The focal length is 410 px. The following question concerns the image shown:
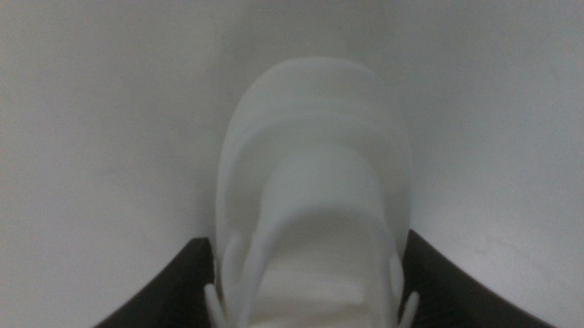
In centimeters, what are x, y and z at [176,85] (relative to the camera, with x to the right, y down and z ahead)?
(-2.8, -1.9, 9.8)

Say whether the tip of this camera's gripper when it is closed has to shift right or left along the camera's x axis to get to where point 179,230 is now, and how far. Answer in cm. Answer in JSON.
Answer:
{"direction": "left", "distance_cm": 3.6}

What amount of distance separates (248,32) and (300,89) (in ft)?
0.061

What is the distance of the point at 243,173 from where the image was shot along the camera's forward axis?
108 mm

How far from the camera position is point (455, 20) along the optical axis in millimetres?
91

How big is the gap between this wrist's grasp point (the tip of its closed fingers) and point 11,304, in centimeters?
8.9

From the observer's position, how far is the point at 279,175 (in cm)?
10.8

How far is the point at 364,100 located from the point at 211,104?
38 mm

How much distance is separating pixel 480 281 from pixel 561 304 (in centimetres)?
2.4

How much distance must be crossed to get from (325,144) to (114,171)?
0.054 meters

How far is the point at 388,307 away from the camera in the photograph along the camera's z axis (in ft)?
0.372

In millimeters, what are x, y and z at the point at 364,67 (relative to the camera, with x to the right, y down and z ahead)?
(16, -24, 100)

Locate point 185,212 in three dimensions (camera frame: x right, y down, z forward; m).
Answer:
(-0.029, 0.012, 0.110)

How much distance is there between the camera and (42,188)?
0.355ft

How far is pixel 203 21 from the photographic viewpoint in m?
0.093

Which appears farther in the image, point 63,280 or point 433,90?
point 63,280

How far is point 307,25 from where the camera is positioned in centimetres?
9.3

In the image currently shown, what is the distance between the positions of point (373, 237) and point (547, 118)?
51mm

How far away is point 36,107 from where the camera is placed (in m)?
0.101

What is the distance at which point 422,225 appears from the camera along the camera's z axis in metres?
0.113

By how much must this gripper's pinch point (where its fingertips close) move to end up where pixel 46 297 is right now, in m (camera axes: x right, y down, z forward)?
(-0.077, 0.010, 0.002)
